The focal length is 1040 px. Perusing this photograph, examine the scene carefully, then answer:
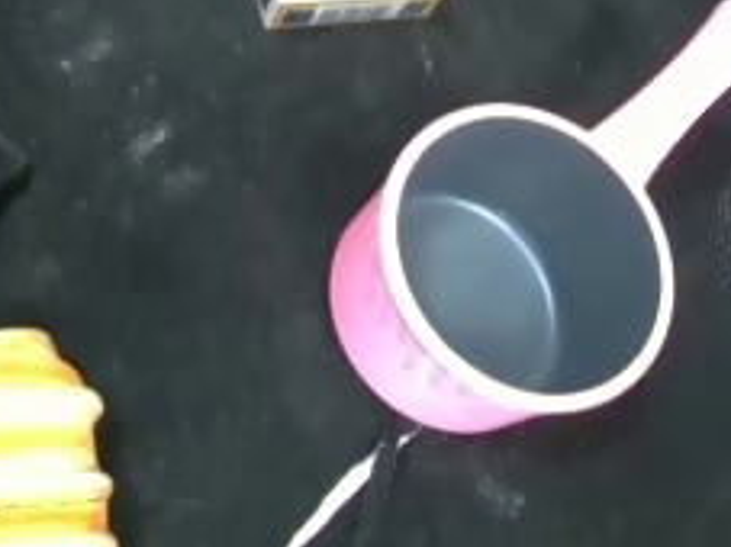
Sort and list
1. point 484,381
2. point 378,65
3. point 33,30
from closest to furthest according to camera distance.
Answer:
point 484,381, point 33,30, point 378,65

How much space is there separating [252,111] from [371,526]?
13.2 centimetres

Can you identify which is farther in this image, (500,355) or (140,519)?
(500,355)

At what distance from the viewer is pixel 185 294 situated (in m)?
0.301

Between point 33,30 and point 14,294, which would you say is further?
point 33,30

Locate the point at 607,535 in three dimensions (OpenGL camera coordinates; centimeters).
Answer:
(7.2, -7.9, -32.7)

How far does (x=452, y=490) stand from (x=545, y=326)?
6.2 cm

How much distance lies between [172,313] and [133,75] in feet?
0.253

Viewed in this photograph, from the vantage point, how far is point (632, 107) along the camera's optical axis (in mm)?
314

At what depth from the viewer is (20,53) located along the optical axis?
1.002 feet

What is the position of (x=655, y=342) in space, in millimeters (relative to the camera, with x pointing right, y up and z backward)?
(77, -18, -289)

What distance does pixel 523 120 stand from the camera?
0.298 metres

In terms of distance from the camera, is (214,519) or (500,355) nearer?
(214,519)

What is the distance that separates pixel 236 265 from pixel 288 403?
44 mm

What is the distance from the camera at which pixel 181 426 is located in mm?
289

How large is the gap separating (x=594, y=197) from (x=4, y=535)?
18.8 centimetres

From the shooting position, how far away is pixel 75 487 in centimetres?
24.4

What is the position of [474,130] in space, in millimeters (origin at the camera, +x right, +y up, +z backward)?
(30, 41, -299)

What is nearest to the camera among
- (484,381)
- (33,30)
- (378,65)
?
(484,381)

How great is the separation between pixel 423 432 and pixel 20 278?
12.6 centimetres

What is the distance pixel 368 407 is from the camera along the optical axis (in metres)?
0.312

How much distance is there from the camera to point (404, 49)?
35.6 centimetres

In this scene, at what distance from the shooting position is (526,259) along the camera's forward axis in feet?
1.128
